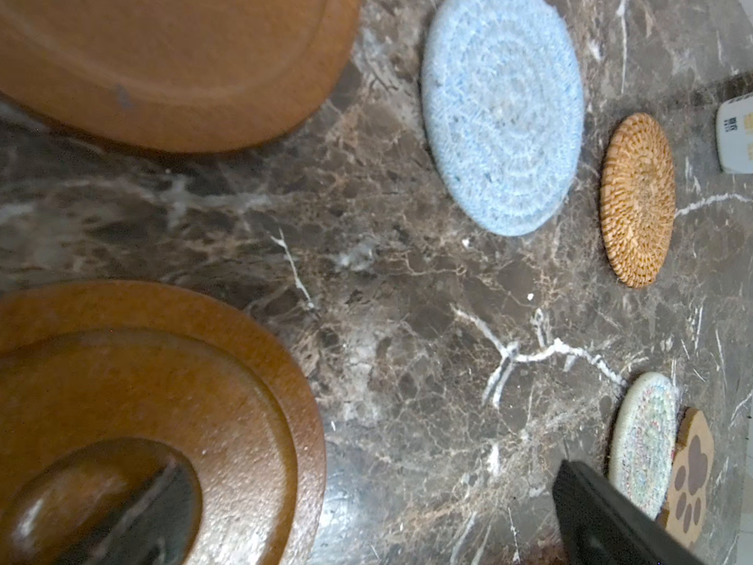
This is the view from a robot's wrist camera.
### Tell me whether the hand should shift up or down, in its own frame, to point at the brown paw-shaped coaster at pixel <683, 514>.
You'd move down.

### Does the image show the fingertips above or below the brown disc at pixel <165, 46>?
In the image, the fingertips are below the brown disc at pixel <165, 46>.

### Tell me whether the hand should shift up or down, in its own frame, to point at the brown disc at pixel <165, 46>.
You'd move up.

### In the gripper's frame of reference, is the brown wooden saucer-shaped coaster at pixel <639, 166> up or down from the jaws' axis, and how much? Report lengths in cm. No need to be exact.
Shift 4 cm up.

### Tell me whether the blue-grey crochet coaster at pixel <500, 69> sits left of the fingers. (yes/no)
No

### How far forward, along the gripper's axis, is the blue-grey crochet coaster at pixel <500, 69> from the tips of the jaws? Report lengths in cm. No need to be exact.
11 cm more.

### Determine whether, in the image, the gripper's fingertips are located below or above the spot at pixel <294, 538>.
The gripper's fingertips appear above the spot at pixel <294, 538> in the image.

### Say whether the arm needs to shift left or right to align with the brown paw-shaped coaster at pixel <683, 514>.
My answer: right.

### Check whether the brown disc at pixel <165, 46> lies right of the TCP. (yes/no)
No

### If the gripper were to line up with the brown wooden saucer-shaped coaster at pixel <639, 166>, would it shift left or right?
The answer is right.

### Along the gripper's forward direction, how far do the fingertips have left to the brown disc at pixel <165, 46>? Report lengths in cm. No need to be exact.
That'd be 4 cm.

